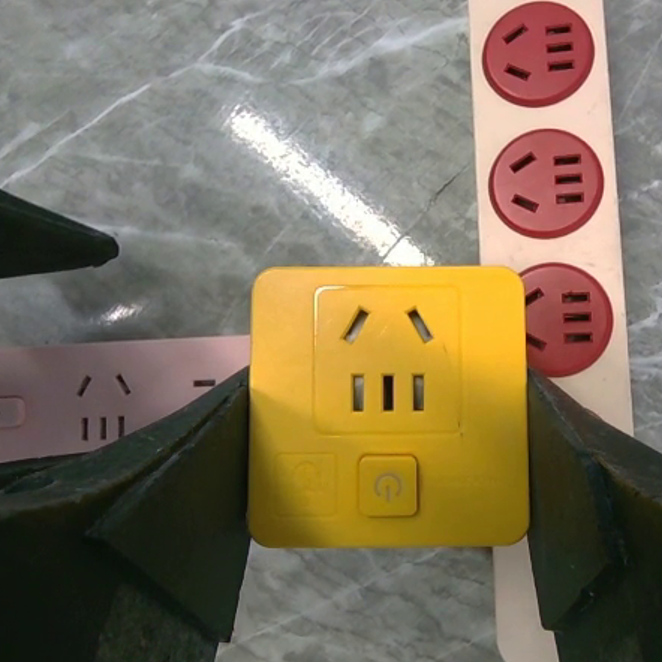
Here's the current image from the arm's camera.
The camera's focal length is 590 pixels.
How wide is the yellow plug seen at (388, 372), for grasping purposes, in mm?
57
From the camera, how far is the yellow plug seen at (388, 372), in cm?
12.2
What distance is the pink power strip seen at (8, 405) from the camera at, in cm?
19.5
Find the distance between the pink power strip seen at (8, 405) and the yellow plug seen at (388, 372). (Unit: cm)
15.0
